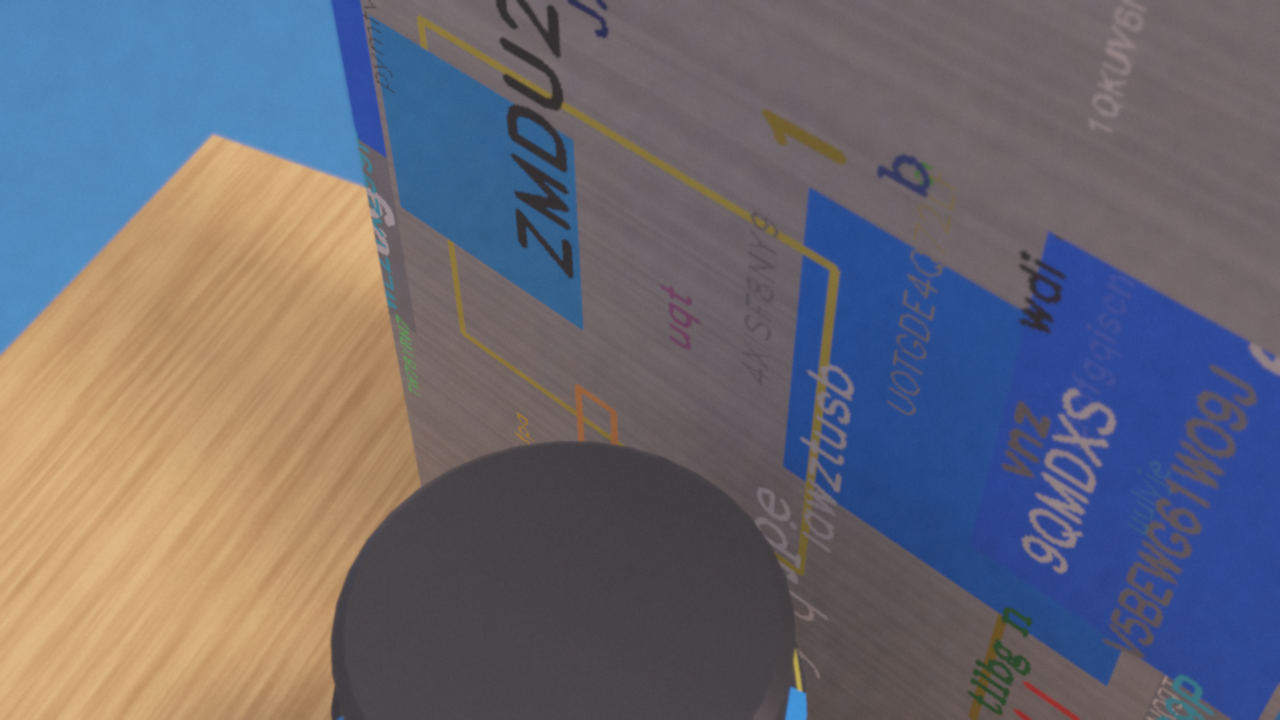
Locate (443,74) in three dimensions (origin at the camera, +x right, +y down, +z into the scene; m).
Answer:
(-0.031, -0.045, 0.264)

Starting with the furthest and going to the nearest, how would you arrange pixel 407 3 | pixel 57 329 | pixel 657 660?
pixel 57 329, pixel 407 3, pixel 657 660

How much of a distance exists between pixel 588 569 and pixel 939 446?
52mm

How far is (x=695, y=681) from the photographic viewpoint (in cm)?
21.0

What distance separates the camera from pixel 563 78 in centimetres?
24.1

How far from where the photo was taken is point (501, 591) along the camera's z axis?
8.60 inches

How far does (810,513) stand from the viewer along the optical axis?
0.266m

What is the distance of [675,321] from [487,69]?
0.048 m

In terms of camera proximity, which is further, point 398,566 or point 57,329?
point 57,329

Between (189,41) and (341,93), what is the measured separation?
0.208 meters

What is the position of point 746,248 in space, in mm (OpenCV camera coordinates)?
(15, -16, 235)

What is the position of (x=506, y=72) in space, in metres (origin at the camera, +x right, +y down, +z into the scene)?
(-0.020, -0.043, 0.251)

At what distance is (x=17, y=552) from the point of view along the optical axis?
0.400 m

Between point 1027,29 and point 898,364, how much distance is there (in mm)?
62

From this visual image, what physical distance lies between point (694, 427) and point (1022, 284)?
0.087 m

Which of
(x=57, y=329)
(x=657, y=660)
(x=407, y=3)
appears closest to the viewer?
(x=657, y=660)

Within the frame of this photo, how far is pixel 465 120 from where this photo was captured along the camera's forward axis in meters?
0.268

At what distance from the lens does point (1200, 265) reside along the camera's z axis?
178 millimetres

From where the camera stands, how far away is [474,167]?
0.902 ft

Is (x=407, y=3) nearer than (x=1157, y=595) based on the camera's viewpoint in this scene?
No

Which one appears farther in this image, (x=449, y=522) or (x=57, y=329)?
(x=57, y=329)

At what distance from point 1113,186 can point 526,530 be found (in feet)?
0.297

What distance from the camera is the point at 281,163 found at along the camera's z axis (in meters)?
0.488
